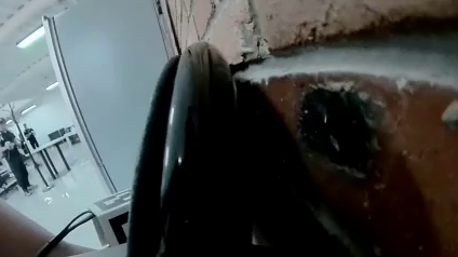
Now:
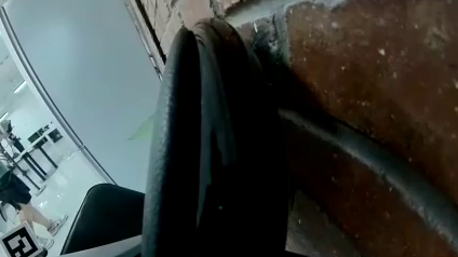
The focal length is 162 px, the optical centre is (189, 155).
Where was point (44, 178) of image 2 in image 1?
[55, 177]
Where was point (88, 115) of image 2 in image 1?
[112, 136]
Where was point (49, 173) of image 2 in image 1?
[60, 173]
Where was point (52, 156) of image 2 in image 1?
[67, 157]
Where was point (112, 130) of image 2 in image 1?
[132, 155]
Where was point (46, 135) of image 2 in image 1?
[67, 137]
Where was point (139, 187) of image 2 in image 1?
hidden
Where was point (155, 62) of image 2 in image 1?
hidden
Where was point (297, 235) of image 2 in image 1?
out of view
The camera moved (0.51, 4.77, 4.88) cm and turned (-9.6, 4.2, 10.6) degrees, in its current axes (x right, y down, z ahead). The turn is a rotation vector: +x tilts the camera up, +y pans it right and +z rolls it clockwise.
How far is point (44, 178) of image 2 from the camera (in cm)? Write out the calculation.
Same point in image 1: (55, 177)
Lens distortion: too large to triangulate
Depth ≈ 283.4 cm
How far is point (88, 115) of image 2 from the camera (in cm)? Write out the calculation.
Same point in image 1: (112, 136)
Lens distortion: too large to triangulate
Depth ≈ 67.6 cm
